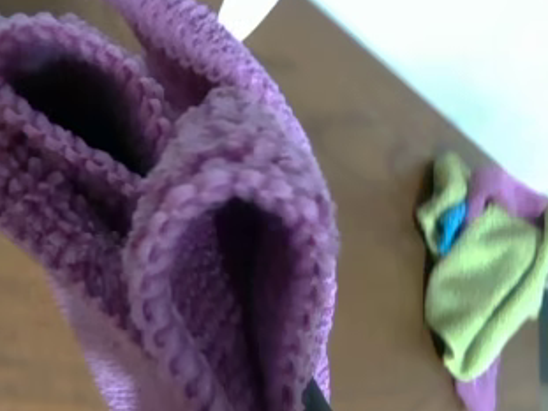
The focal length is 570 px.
Input: Tell me the distance from the viewpoint to the point at column 381, row 279.
Options: 11.7 inches | 20.4 inches
Output: 20.4 inches
Input: Estimate depth: the point at column 520, row 71.
Options: 35.6 inches | 52.0 inches | 24.4 inches | 16.7 inches
Output: 24.4 inches
Input: is the camera less than 2 inches away from the point at column 152, row 231
Options: Yes | No
Output: No
Input: Which is nearer in depth, the point at column 510, row 286 or the point at column 170, row 355?
Options: the point at column 510, row 286 | the point at column 170, row 355
Output: the point at column 170, row 355
Input: How much extra depth does the point at column 497, row 164 have over the point at column 348, row 311?
Options: 15.3 inches | 29.5 inches | 56.6 inches
Output: 15.3 inches
Input: Measure how far the point at column 152, row 231 and the point at column 170, row 355 are from each other. [inches]
Output: 0.6 inches.
Input: What is the distance between the point at column 497, row 164 and the point at column 348, row 311, measured point to point?
Options: 38.8 inches | 153.1 inches | 19.6 inches | 77.1 inches
Output: 19.6 inches
